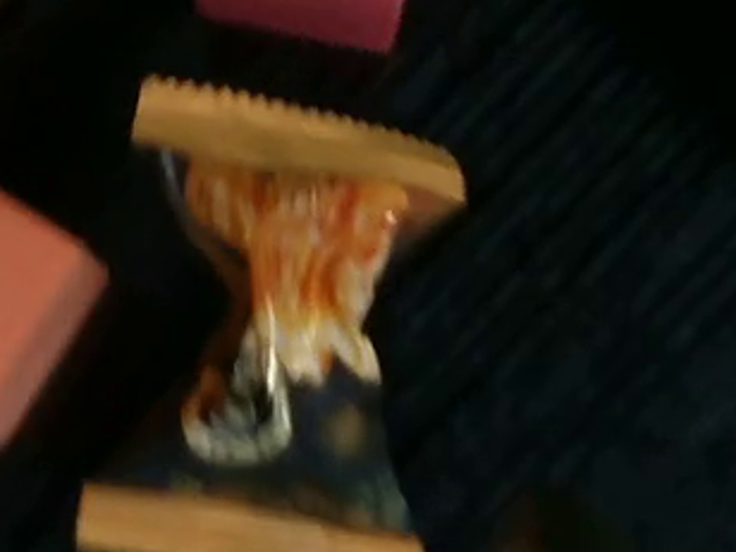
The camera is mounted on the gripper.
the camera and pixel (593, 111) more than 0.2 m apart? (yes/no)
Yes

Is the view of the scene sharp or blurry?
Blurry

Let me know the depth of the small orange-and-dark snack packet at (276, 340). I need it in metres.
0.217 m

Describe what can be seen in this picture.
A packet with yellow-orange ends, one with a jagged edge, and a dark middle with an orange and white picture lies on a dark surface. A salmon-coloured block shape comes in from the left, and a pink one comes in from the top. The picture is dim and blurry, and the dark area on the right has faint ridges.

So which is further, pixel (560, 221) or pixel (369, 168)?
Pixel (560, 221)

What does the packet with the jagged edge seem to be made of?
Shiny plastic or foil wrapping

